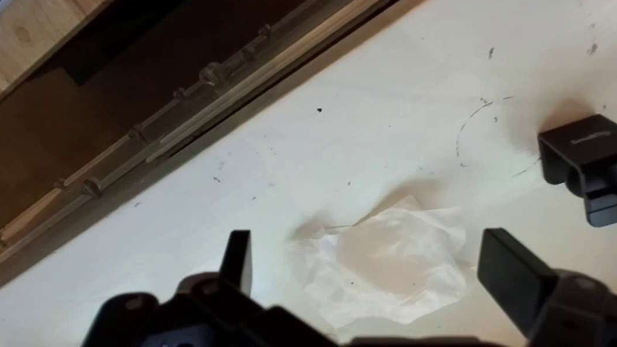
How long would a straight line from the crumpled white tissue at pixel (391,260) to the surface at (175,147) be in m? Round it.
0.24 m.

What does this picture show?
A robot's black gripper is over a scuffed white surface with a crumpled piece of thin white material lying on it.

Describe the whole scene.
A scuffed white surface fills most of the view, with a crumpled, thin white sheet near the bottom between two black gripper jaws. A black object sits at the right edge. At the upper left, beyond the surface's edge, there is a clear strip with small fittings and a dark brown area, with some light wood in the corner.

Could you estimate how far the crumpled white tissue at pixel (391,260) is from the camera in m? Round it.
0.39 m.

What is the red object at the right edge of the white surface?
The object there is black, not red, and looks like a small device or bracket.

